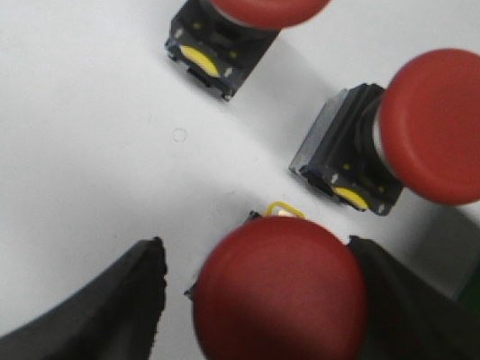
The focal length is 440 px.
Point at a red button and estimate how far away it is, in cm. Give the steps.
Pixel: (281, 295)
Opposite edges: (200, 273), (362, 338)
Size in the image = √((362 - 200)² + (338 - 273)²) = 175 px
Physical size ≈ 3.6 cm
Depth = focal length · physical size / size in the image = 440 · 3.6 / 175 = 9.1 cm
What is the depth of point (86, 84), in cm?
16.2
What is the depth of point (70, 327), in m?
0.07
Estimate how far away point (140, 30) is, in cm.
16.7
